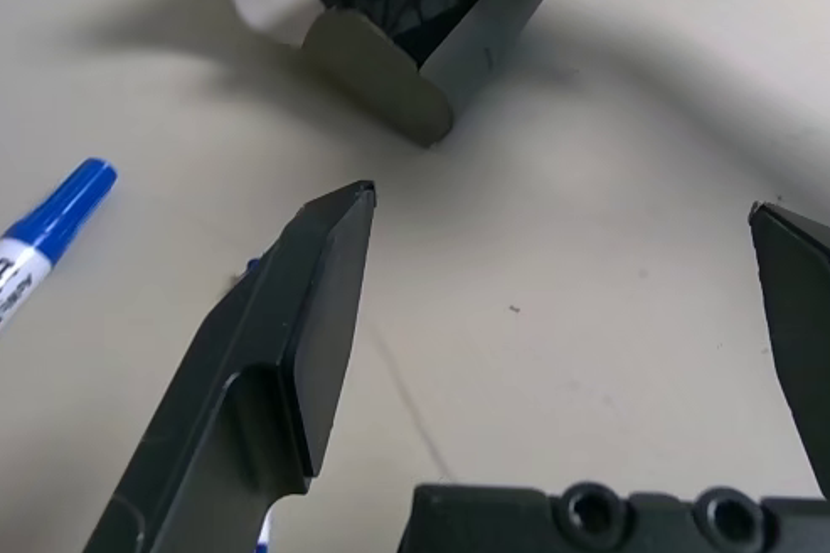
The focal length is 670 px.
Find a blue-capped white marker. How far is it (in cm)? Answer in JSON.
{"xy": [31, 246], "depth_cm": 16.3}
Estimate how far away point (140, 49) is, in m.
0.234
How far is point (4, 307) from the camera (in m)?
0.154
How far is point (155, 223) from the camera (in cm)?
19.2
